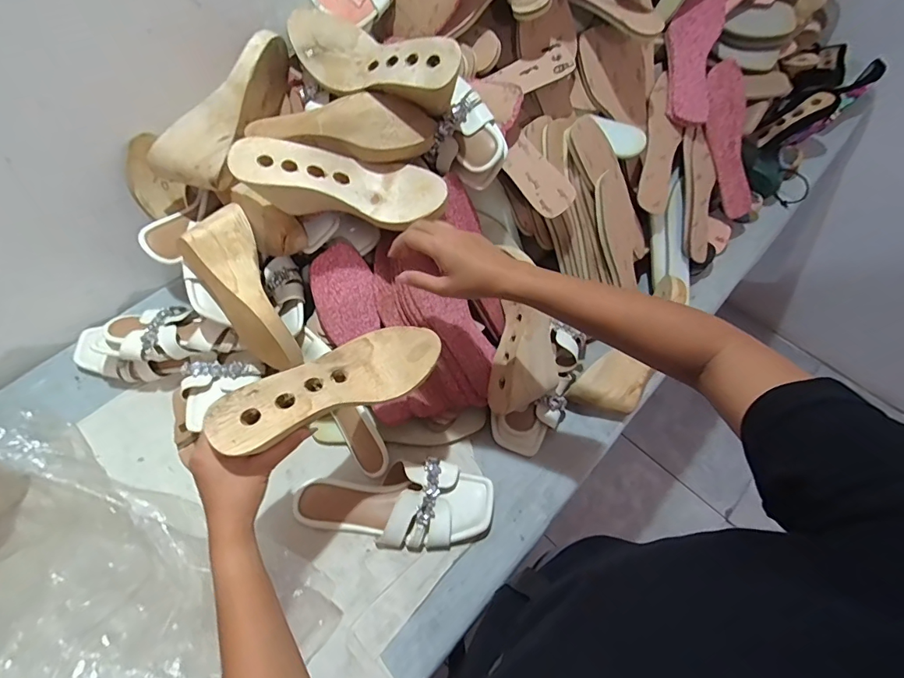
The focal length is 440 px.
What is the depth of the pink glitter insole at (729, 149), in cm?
72.3
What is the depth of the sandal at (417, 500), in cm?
54.1
